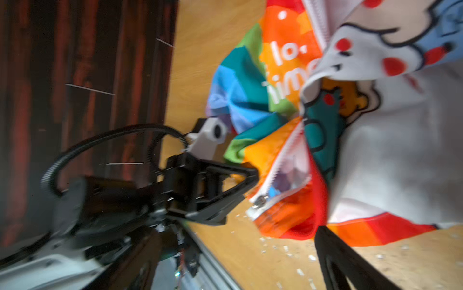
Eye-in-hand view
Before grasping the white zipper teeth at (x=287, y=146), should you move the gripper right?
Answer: yes
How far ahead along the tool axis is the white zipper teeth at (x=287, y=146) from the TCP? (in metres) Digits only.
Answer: 0.083
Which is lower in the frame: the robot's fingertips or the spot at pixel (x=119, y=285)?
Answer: the spot at pixel (x=119, y=285)
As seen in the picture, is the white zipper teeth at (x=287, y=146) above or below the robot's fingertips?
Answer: above
